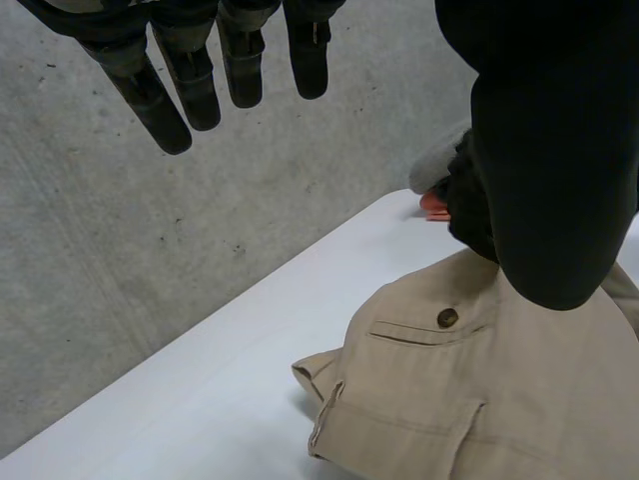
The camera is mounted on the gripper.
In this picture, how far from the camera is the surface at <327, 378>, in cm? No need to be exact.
33
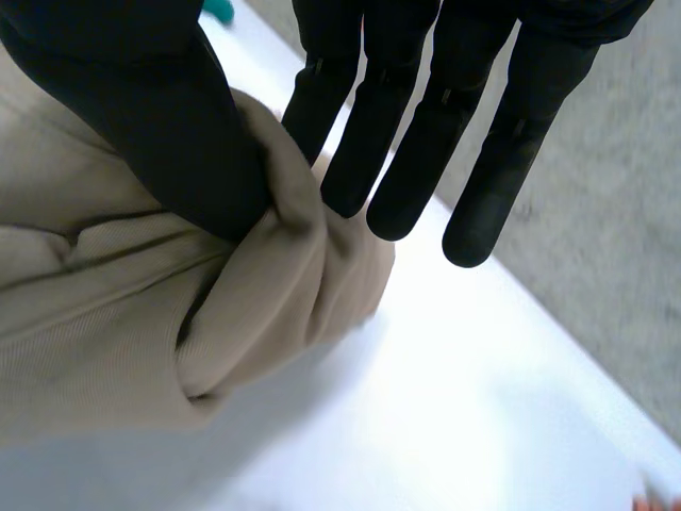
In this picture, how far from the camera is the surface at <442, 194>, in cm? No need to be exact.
61
